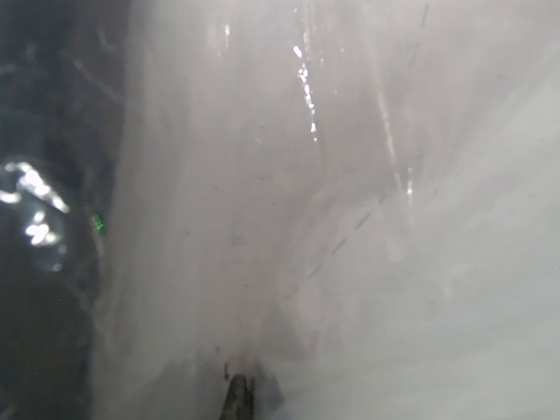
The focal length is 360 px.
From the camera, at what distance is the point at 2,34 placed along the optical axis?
0.06 meters

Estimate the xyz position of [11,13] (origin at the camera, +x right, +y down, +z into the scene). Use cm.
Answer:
(-4.6, -3.2, 5.7)

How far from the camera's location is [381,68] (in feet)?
0.33

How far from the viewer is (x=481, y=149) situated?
0.10m

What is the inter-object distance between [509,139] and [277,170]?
0.06 meters

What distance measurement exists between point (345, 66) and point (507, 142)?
4.7 cm

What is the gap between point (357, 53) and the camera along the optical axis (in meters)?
0.10

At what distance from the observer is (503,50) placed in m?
0.10

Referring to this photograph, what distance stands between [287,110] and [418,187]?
0.04 meters

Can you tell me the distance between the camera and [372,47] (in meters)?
0.10

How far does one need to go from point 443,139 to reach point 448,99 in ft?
0.04

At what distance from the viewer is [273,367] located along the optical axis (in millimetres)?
97

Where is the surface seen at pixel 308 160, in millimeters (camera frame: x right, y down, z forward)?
(7, -13, 99)

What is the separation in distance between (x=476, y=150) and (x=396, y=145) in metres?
0.02

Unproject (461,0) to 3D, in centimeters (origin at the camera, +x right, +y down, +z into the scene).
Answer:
(5.1, -5.6, 10.5)

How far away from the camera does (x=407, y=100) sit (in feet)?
0.34

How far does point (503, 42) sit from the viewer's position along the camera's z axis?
0.344 ft
